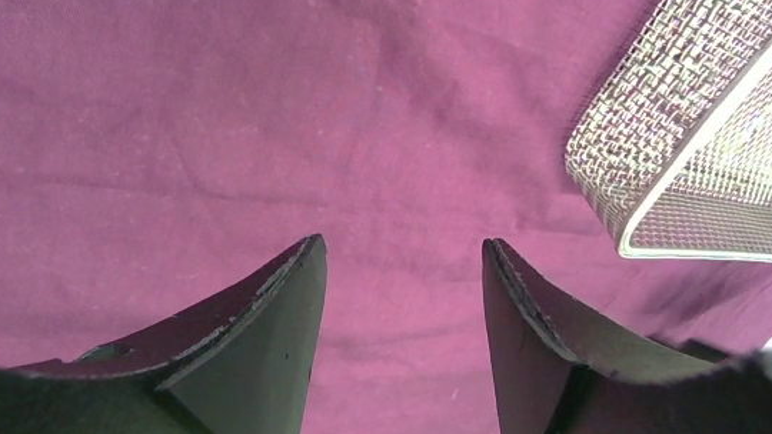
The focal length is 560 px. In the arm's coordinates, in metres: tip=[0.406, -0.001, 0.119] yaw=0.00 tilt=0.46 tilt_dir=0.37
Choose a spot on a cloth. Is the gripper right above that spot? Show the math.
Cloth: pixel (250, 42)
Spot straight below the gripper: (306, 70)
Gap right in the picture ≈ -0.018 m
Gap up in the picture ≈ 0.016 m
Picture right, in the arm's axes = (cos(yaw), sin(yaw)) = (cos(0.00), sin(0.00)) = (1.000, 0.000)
Picture up, in the arm's axes = (-sin(yaw), cos(yaw)) = (0.000, 1.000)
Move = gap right × picture right + gap up × picture up = -0.018 × (1.000, 0.000) + 0.016 × (0.000, 1.000) = (-0.018, 0.016) m
Goal = tip + move = (0.406, -0.001) + (-0.018, 0.016) = (0.388, 0.015) m
Distance to move = √((-0.018)² + 0.016²) = 0.024 m
Lined up (within 0.02 m)? 0.024 ≥ 0.02, so no
